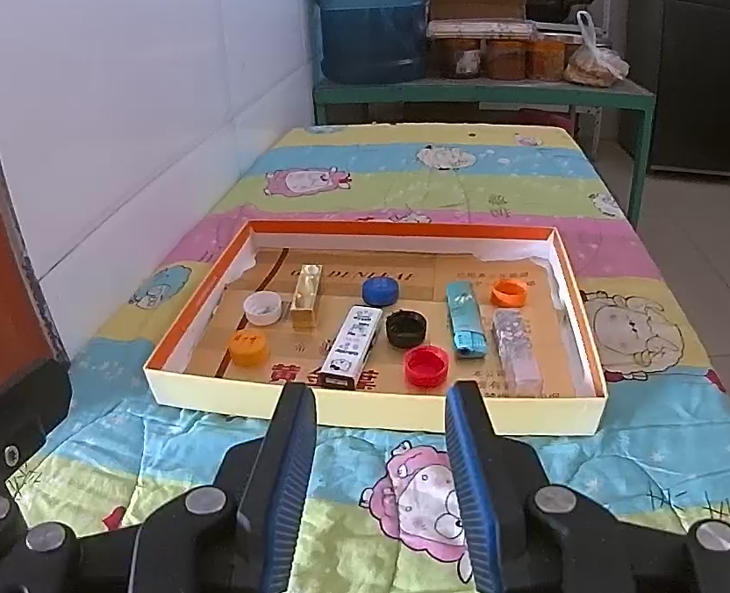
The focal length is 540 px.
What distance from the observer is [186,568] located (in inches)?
2.63

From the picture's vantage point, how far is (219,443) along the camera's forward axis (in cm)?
32.5

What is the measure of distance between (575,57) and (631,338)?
998 millimetres

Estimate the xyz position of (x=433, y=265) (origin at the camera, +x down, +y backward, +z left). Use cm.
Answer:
(-2.9, -49.8, -6.4)

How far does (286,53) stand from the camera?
37.62 inches

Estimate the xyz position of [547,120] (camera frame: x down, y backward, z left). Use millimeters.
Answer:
(-608, -1726, -637)

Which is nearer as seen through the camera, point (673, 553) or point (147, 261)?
point (673, 553)

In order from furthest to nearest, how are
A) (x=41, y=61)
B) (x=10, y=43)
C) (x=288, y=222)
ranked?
1. (x=288, y=222)
2. (x=41, y=61)
3. (x=10, y=43)

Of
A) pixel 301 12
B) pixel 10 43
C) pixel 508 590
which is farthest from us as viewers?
pixel 301 12

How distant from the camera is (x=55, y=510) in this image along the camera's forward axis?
277 millimetres

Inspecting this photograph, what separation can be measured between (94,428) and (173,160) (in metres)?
0.334

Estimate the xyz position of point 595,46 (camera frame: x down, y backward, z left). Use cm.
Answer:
(-58.3, -108.5, -54.2)

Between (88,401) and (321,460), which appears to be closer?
(321,460)

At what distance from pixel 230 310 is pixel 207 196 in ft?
0.897

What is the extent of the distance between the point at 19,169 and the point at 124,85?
0.541ft

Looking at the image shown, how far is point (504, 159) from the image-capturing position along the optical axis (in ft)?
2.431

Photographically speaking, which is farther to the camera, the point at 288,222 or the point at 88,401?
the point at 288,222

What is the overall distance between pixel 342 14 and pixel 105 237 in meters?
0.929

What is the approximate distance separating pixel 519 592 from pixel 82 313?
43.7 centimetres

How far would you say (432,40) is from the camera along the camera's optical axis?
1.177 metres

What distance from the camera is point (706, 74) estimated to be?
174.1 cm

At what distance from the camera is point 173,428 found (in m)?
0.342

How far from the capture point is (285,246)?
534mm
